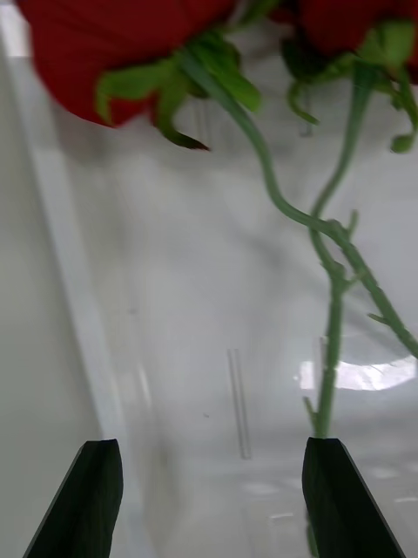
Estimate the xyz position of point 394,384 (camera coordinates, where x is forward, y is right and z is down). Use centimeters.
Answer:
(20.2, 11.3, 6.2)

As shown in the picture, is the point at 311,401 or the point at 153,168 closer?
the point at 153,168

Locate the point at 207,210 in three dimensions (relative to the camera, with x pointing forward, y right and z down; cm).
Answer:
(17.5, 0.2, -3.6)

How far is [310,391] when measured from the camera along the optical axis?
203 mm

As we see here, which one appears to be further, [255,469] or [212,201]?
[255,469]

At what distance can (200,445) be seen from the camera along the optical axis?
0.210 m

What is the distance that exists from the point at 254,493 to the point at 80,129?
232mm

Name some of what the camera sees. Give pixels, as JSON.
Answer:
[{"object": "red flowers", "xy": [113, 52]}]

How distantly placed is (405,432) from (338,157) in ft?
0.560

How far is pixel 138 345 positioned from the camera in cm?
18.7

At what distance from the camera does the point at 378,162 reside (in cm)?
17.1

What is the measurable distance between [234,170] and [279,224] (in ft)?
0.117

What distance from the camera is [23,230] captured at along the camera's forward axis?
180 mm

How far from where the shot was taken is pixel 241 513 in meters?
0.206

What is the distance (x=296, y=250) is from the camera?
7.15 inches

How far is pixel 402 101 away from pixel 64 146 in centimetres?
15.2

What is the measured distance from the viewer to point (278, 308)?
19.0 centimetres
